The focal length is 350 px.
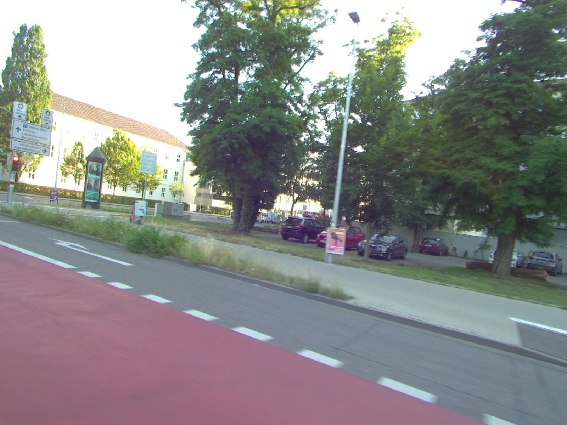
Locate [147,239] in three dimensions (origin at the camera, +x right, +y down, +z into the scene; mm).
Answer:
(-4309, 838, 11048)

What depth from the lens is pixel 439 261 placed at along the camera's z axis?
23.9 metres

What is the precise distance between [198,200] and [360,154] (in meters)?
62.2

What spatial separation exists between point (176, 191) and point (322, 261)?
2364 inches

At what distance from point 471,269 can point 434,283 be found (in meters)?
11.1

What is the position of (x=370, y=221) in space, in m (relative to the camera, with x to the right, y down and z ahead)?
(3.92, 0.41, 15.72)

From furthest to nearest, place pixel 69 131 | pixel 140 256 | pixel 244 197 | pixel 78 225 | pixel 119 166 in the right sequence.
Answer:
pixel 69 131 > pixel 119 166 > pixel 244 197 > pixel 78 225 > pixel 140 256

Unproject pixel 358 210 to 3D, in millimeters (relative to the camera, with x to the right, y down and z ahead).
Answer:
(3131, -67, 14678)

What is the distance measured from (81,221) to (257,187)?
10777 mm

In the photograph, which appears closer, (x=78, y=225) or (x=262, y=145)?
(x=78, y=225)

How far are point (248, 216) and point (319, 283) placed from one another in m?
14.5

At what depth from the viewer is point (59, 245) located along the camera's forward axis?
1026 centimetres

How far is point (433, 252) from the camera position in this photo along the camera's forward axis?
2871cm

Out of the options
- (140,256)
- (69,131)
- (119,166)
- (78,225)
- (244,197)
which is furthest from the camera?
(69,131)

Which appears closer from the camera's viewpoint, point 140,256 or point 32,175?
point 140,256

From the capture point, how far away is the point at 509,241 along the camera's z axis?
16.6 meters

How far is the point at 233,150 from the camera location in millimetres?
21034

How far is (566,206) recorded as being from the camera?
14669 millimetres

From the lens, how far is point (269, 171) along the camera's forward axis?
21138 mm

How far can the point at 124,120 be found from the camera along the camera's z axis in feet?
244

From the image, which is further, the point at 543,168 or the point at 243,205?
the point at 243,205

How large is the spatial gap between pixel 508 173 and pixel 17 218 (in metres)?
22.1

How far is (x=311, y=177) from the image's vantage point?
58439mm
